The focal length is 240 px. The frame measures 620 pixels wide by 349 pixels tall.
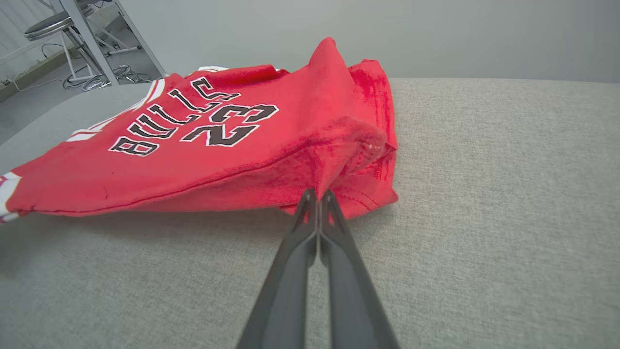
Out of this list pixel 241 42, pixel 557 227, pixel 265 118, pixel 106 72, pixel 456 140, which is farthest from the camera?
pixel 106 72

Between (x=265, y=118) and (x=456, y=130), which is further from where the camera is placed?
(x=265, y=118)

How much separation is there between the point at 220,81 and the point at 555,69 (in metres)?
0.534

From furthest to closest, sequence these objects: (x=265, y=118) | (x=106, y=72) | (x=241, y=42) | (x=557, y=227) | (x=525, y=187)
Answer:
(x=106, y=72) > (x=241, y=42) > (x=265, y=118) > (x=525, y=187) > (x=557, y=227)

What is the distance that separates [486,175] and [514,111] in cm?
9.6

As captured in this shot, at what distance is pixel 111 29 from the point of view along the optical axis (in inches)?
89.48

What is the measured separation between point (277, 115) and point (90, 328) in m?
0.223

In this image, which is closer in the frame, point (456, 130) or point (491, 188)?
point (491, 188)

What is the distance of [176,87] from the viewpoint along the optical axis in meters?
0.309

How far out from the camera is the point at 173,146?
0.781 ft

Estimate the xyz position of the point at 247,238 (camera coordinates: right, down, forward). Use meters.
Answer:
(-0.044, 0.047, 0.172)

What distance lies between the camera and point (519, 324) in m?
0.115

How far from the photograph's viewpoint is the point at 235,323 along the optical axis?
0.139m

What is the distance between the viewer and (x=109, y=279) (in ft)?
0.568

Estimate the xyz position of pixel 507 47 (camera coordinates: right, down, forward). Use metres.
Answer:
(0.329, -0.208, 0.379)

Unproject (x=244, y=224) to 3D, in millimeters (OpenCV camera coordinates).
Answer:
(-48, 39, 180)

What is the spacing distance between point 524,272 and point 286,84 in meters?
0.274

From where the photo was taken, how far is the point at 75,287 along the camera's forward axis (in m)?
0.175

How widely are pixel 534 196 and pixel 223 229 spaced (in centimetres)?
22.2

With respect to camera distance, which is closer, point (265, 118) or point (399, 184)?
point (399, 184)

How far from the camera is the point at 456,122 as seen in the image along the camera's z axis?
216 mm

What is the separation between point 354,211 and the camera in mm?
152
